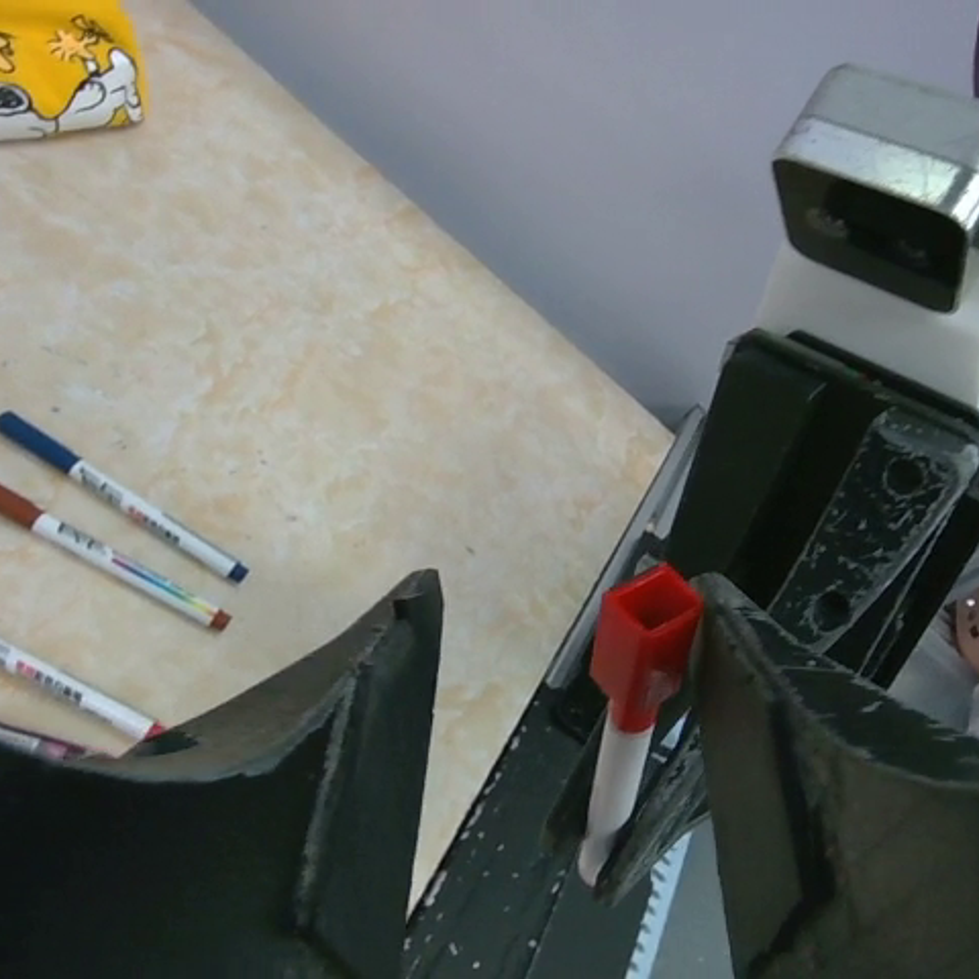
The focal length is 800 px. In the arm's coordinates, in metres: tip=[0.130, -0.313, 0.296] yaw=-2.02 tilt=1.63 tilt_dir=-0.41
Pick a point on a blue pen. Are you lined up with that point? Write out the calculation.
Blue pen: at (11, 427)
Spot straight below the gripper: (206, 942)
Gap right in the picture ≈ -0.164 m
Gap up in the picture ≈ 0.200 m
Picture right, in the arm's axes = (cos(yaw), sin(yaw)) = (cos(-2.02), sin(-2.02)) = (-0.434, -0.901)
Picture up, in the arm's axes = (-sin(yaw), cos(yaw)) = (0.901, -0.434)
Move = gap right × picture right + gap up × picture up = -0.164 × (-0.434, -0.901) + 0.200 × (0.901, -0.434) = (0.251, 0.061) m
Goal = tip + move = (0.130, -0.313) + (0.251, 0.061) = (0.381, -0.252) m
Distance to move = √(0.251² + 0.061²) = 0.258 m
Lined up (within 0.02 m)? 0.258 ≥ 0.02, so no
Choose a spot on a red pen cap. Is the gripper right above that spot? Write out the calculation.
Red pen cap: at (649, 616)
Spot straight below the gripper: (206, 942)
Gap right in the picture ≈ 0.005 m
Gap up in the picture ≈ -0.014 m, after correcting for the viewing angle (in raw pixels, the point is above the landing spot)
Picture right, in the arm's axes = (cos(yaw), sin(yaw)) = (cos(-2.02), sin(-2.02)) = (-0.434, -0.901)
Picture up, in the arm's axes = (-sin(yaw), cos(yaw)) = (0.901, -0.434)
Move = gap right × picture right + gap up × picture up = 0.005 × (-0.434, -0.901) + (-0.014) × (0.901, -0.434) = (-0.015, 0.002) m
Goal = tip + move = (0.130, -0.313) + (-0.015, 0.002) = (0.115, -0.311) m
Distance to move = √((-0.015)² + 0.002²) = 0.015 m
Lined up (within 0.02 m)? 0.015 < 0.02, so yes
